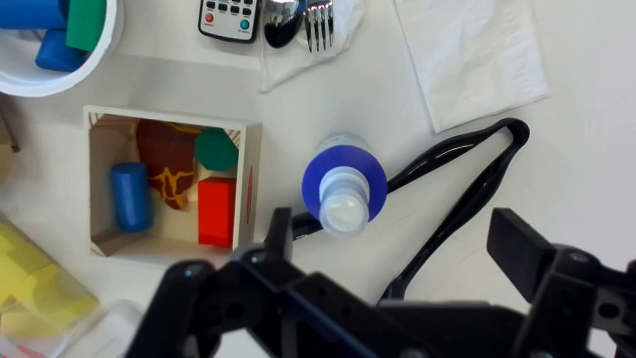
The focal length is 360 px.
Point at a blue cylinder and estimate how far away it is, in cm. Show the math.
Position in the image: (131, 197)
Endpoints: (127, 162), (137, 233)
Size in the image = √((137 − 127)² + (233 − 162)²) = 72 px
Actual size ≈ 6.7 cm
Depth = focal length × actual size ÷ size in the image = 360 × 6.7 ÷ 72 = 33.5 cm
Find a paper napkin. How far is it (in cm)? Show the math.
Position in the image: (476, 65)
Endpoints: (414, 66), (535, 28)
Size in the image = √((535 − 414)² + (66 − 28)²) = 127 px
Actual size ≈ 10.9 cm
Depth = focal length × actual size ÷ size in the image = 360 × 10.9 ÷ 127 = 30.9 cm
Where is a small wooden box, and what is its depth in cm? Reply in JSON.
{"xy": [253, 149], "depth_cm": 32.7}
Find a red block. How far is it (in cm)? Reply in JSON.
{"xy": [216, 211], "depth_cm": 33.4}
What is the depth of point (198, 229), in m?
0.338
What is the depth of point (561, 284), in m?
0.094
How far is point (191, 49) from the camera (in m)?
0.340
